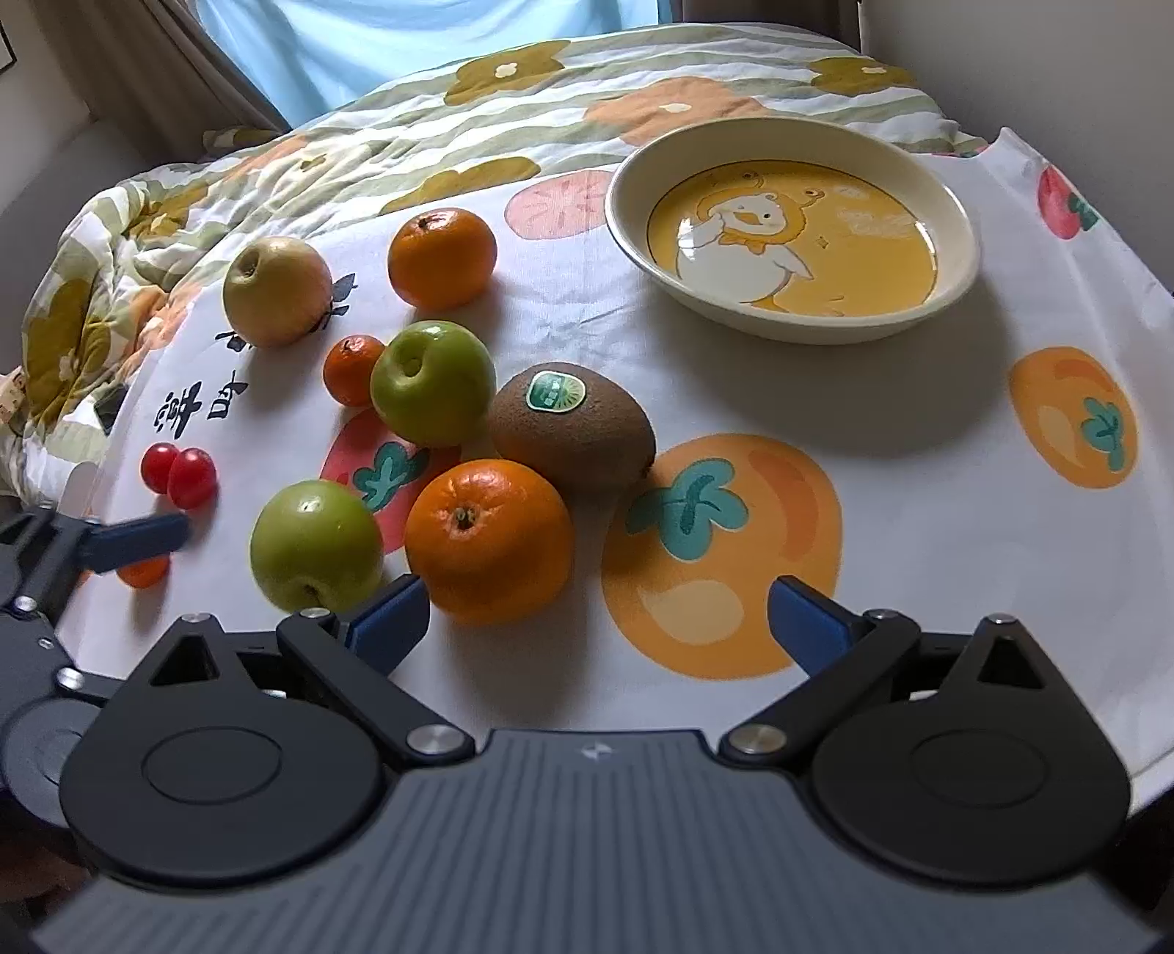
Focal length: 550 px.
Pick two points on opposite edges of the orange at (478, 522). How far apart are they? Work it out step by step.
Real size: about 5.4 cm
Edge pixels: (448, 471), (532, 611)
Apparent size = sqrt((532 - 448)^2 + (611 - 471)^2) = 163 px
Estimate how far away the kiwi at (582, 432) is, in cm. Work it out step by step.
Real size: about 6.1 cm
Edge pixels: (503, 388), (647, 469)
Apparent size = sqrt((647 - 503)^2 + (469 - 388)^2) = 165 px
Distance from the camera = focal length * real size / apparent size = 550 * 6.1 / 165 = 20.3 cm
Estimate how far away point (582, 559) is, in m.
0.199
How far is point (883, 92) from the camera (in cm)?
67.3
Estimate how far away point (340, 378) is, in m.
0.246
